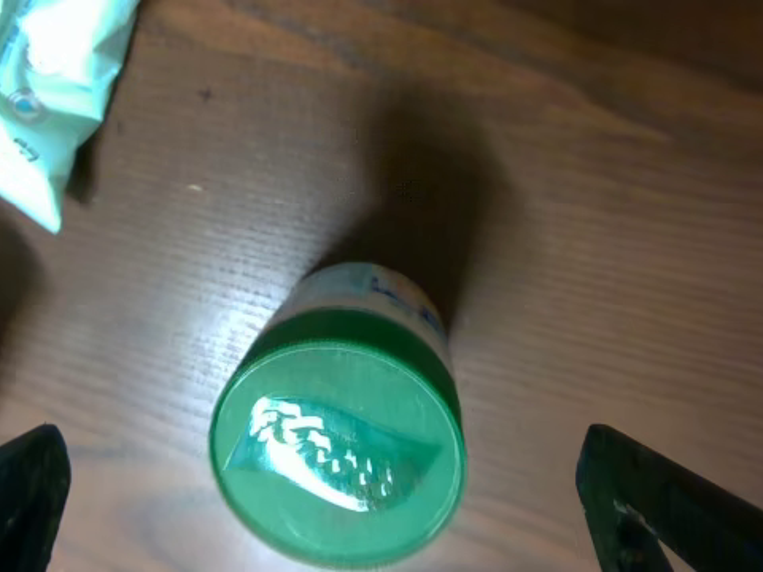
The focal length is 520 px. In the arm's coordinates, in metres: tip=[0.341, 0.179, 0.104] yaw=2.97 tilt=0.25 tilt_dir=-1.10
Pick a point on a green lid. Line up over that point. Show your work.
Green lid: at (337, 447)
Spot straight below the gripper: (334, 405)
Error right in the picture ≈ 0.001 m
Error up in the picture ≈ -0.011 m
Picture right, in the arm's axes = (cos(yaw), sin(yaw)) = (cos(2.97), sin(2.97)) = (-0.985, 0.171)
Picture up, in the arm's axes = (-sin(yaw), cos(yaw)) = (-0.171, -0.985)
Move = error right × picture right + error up × picture up = 0.001 × (-0.985, 0.171) + (-0.011) × (-0.171, -0.985) = (0.001, 0.011) m
Target = tip + move = (0.341, 0.179) + (0.001, 0.011) = (0.342, 0.190) m
Length of the move = √(0.001² + 0.011²) = 0.011 m
Lined up already (within 0.02 m)? 0.011 < 0.02, so yes
